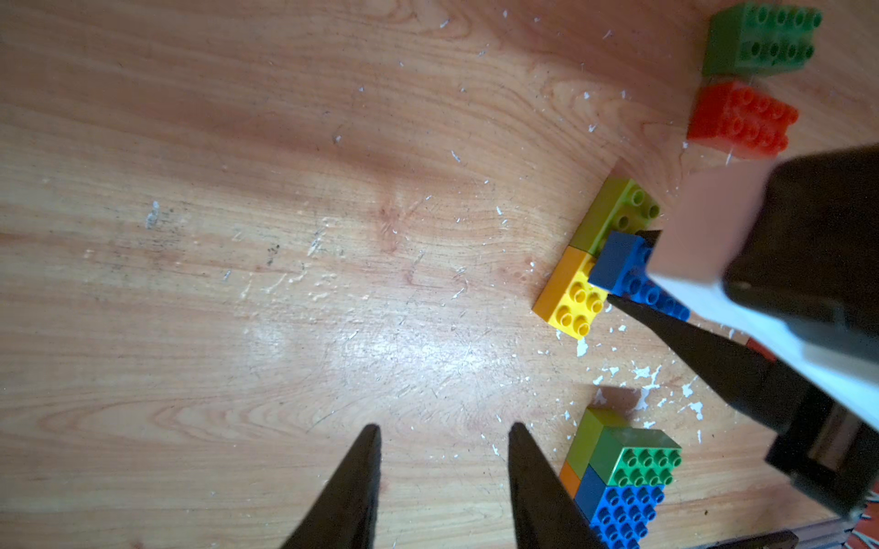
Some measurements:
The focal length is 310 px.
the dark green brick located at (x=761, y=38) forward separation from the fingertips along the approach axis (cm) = 15.9
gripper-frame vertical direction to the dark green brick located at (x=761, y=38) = up
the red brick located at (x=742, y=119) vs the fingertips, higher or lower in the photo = higher
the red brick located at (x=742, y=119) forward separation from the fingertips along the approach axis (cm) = 15.1
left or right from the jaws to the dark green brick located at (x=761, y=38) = right
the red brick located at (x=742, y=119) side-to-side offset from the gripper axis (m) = 0.190 to the right
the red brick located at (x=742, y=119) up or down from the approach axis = up
